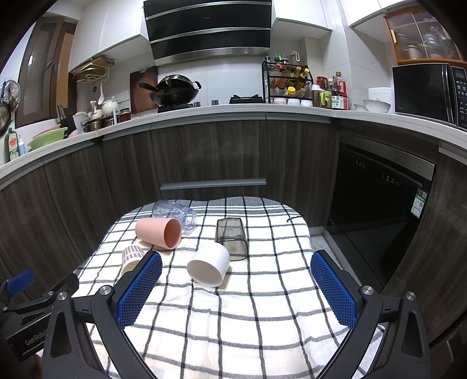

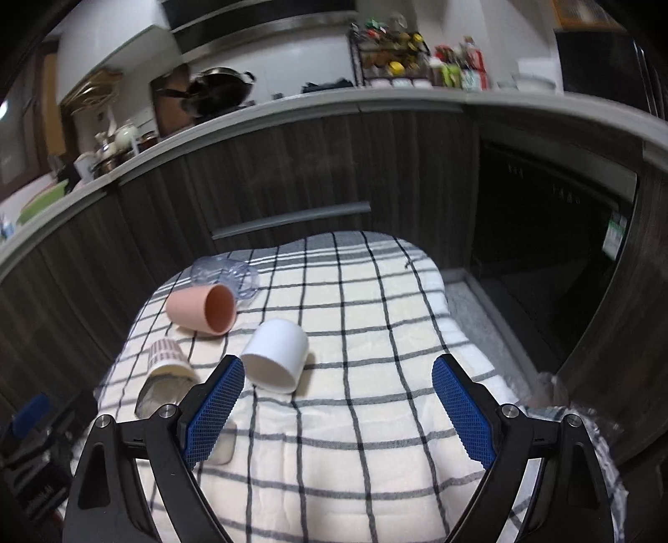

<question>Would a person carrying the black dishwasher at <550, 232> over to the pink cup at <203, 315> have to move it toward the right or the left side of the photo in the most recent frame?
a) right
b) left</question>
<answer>b) left</answer>
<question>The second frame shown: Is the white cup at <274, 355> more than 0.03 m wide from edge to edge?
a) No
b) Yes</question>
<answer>b) Yes</answer>
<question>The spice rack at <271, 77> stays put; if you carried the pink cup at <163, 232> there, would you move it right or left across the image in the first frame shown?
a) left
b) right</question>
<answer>b) right</answer>
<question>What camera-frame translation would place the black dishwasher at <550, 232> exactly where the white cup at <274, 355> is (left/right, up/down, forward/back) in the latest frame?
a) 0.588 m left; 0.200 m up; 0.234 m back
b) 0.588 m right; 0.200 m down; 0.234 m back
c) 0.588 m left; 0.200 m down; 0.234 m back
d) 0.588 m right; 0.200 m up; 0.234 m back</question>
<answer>c) 0.588 m left; 0.200 m down; 0.234 m back</answer>
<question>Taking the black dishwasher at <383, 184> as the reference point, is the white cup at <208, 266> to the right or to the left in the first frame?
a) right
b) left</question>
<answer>b) left</answer>
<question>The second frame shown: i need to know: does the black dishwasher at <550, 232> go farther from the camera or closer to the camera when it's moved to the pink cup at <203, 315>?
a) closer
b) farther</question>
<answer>a) closer</answer>
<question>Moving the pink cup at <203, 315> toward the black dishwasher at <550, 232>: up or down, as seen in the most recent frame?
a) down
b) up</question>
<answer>b) up</answer>
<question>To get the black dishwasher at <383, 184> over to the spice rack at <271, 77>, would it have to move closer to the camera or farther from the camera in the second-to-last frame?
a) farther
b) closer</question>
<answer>a) farther</answer>
